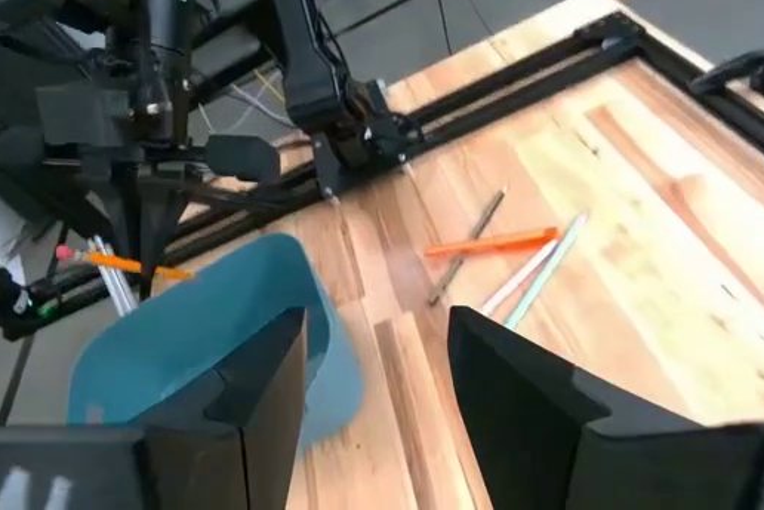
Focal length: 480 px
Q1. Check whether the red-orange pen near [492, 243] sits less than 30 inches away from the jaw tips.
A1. Yes.

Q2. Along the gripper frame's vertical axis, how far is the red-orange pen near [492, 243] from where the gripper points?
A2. 4.9 inches down.

